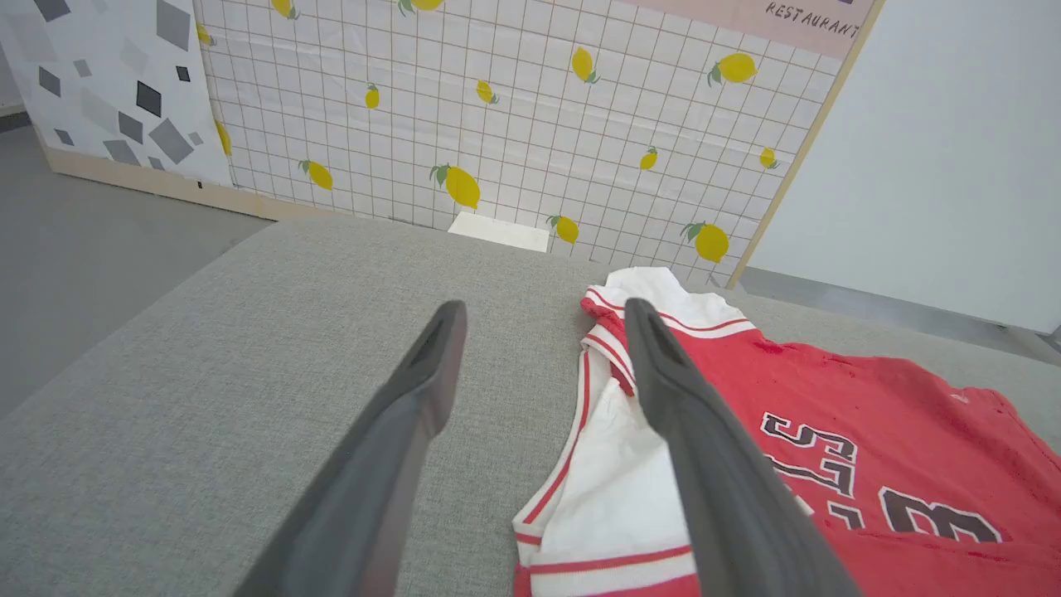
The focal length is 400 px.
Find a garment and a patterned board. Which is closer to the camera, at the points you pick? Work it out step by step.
Garment: at (915, 467), depth ≈ 26.6 cm
Patterned board: at (594, 118), depth ≈ 81.8 cm
Compare the depths: 26.6 < 81.8
Answer: garment
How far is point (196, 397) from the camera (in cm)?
23.8
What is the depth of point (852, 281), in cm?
116.0
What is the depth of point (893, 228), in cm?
106.0
